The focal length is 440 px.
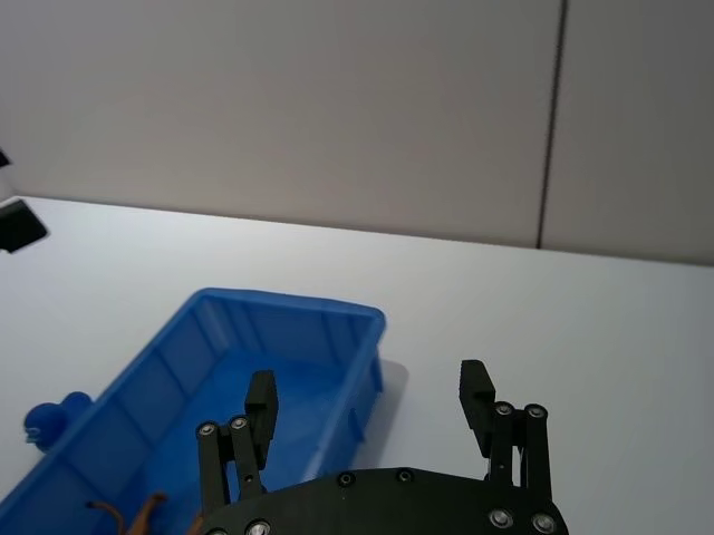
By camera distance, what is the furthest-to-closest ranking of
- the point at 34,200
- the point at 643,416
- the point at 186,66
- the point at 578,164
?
the point at 34,200
the point at 186,66
the point at 578,164
the point at 643,416

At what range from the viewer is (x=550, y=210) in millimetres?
465

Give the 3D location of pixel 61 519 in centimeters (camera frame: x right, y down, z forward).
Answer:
(-19.0, 16.4, 28.3)

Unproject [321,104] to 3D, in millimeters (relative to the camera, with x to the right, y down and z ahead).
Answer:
(-37, -186, 497)

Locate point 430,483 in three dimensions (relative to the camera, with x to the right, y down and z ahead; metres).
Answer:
(0.019, 0.055, 0.111)

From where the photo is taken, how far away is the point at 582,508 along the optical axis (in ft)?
0.911

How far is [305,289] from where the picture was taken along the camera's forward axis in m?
0.490

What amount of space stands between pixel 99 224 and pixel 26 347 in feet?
0.829

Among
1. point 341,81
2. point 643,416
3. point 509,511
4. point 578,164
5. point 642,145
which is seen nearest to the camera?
point 509,511

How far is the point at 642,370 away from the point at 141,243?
0.610m

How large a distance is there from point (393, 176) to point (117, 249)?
1.315ft

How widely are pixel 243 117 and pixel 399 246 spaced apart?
256 mm

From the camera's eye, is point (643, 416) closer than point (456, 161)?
Yes

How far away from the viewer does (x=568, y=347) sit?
1.234ft

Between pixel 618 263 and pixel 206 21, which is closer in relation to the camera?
pixel 618 263

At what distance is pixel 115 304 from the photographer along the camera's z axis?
52.0 centimetres

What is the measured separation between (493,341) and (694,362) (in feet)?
0.504

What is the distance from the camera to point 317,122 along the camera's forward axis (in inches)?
20.25

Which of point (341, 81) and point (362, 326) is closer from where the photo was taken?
point (362, 326)

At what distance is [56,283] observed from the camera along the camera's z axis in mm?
570

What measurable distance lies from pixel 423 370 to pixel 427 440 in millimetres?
65

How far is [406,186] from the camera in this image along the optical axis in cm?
52.1

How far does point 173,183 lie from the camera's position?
0.675m
